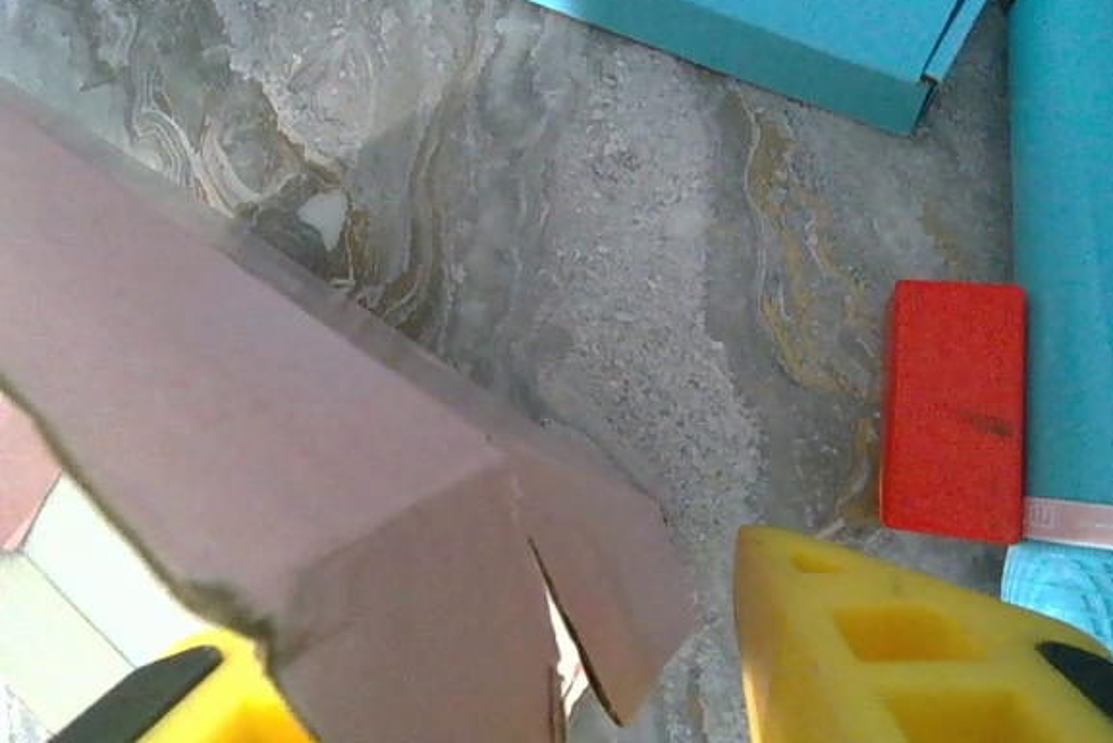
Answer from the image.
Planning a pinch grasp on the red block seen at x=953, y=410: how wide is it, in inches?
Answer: 1.2 in
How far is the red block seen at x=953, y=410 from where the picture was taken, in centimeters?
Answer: 17.6 cm
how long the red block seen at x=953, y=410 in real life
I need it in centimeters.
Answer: 5.9 cm
